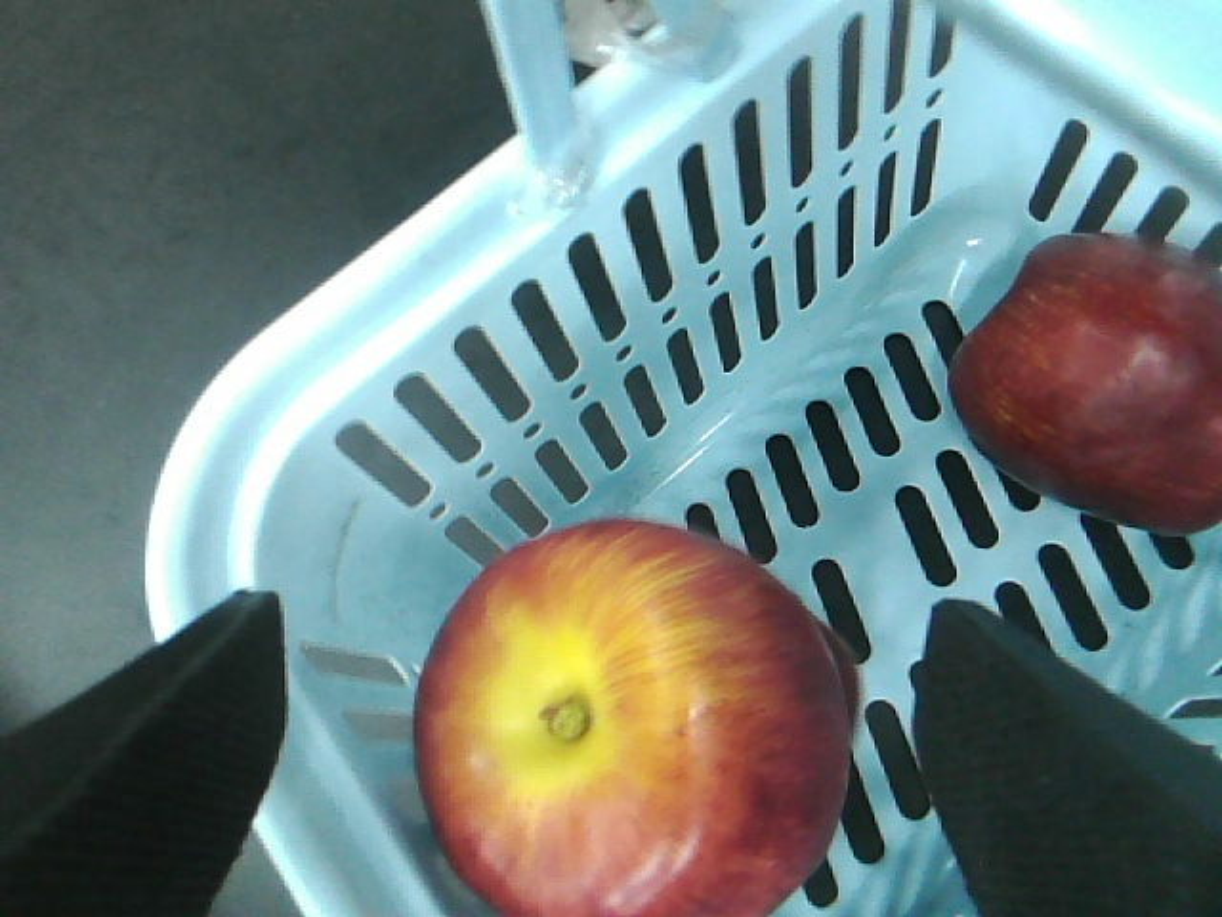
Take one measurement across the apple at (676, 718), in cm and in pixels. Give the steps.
True span ≈ 8.2 cm
Endpoints: (415, 718), (854, 718)
Span in the image = 854 − 415 = 439 px
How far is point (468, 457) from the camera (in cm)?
23.0
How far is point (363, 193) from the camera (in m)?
0.387
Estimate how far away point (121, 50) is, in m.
0.436
